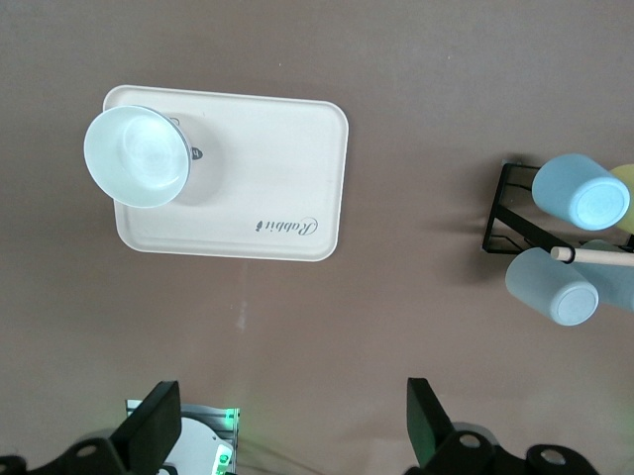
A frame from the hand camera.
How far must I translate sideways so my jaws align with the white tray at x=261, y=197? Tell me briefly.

Something like 72mm left.

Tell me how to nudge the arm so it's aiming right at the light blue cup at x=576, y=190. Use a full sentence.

Move 272mm right and 95mm up to align with the light blue cup at x=576, y=190.

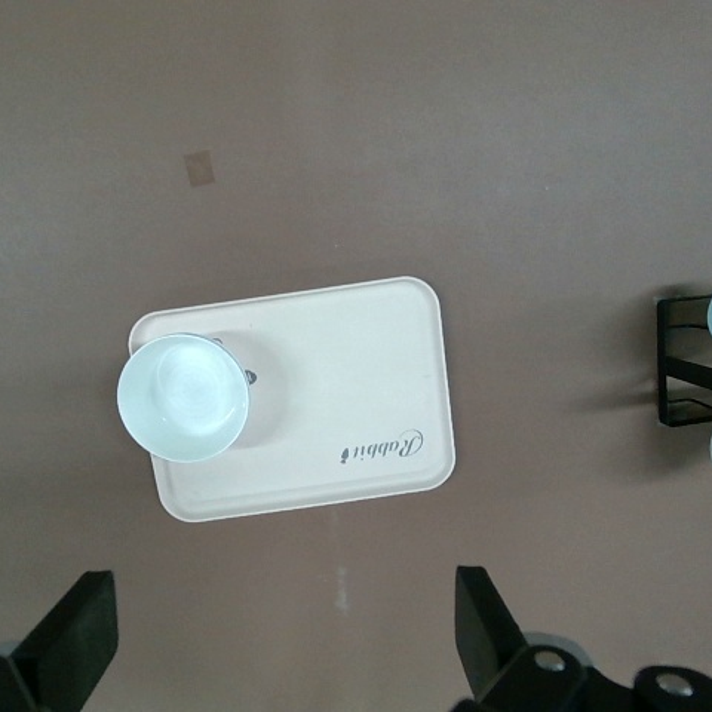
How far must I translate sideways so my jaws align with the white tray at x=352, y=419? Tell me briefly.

Something like 37mm right.

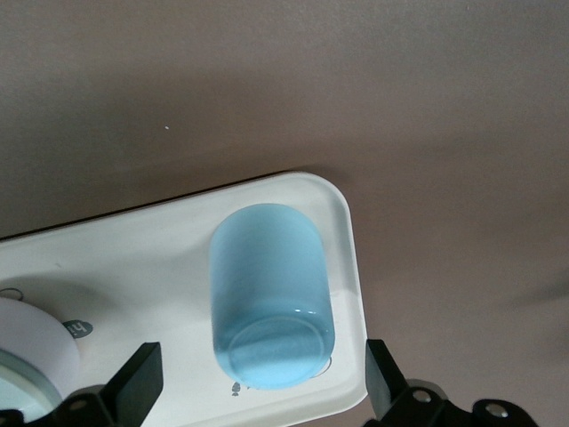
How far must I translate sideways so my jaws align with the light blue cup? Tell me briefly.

Something like 4mm right.

